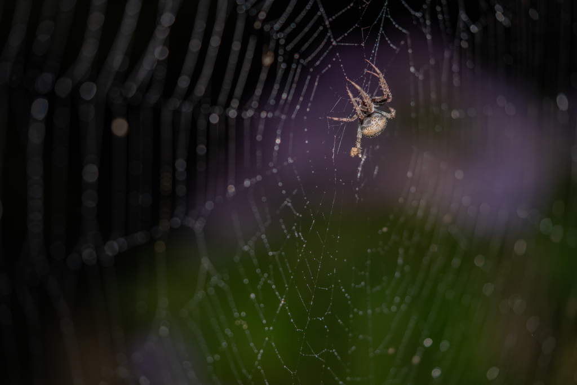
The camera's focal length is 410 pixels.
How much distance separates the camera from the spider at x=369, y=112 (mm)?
about 103 mm

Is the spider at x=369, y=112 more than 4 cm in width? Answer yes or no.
no

